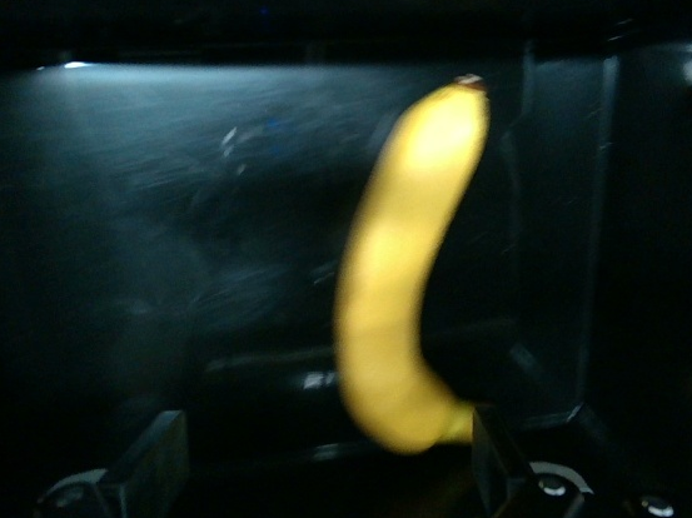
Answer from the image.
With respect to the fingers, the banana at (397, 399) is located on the right.
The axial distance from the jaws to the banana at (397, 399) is 0.07 metres.
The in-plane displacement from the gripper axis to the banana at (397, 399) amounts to 0.03 metres to the right and 0.02 metres down.
